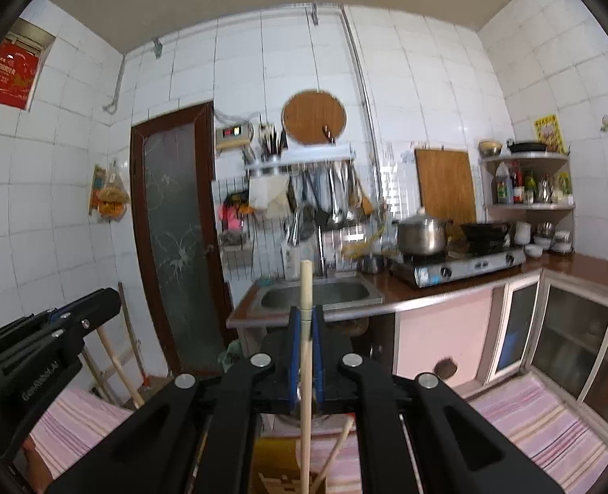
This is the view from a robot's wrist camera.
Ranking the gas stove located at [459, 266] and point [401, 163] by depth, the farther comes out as point [401, 163].
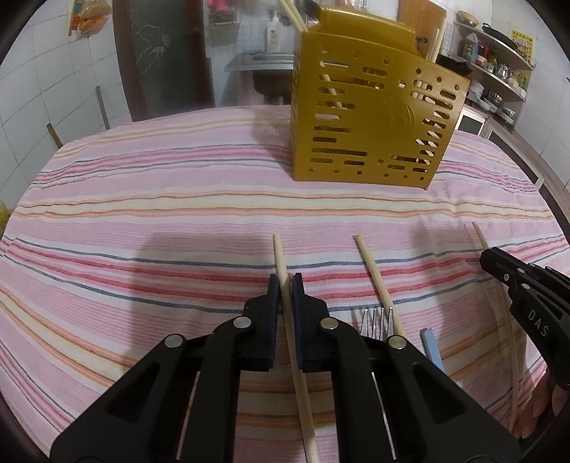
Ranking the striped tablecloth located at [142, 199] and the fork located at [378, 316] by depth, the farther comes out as the striped tablecloth.
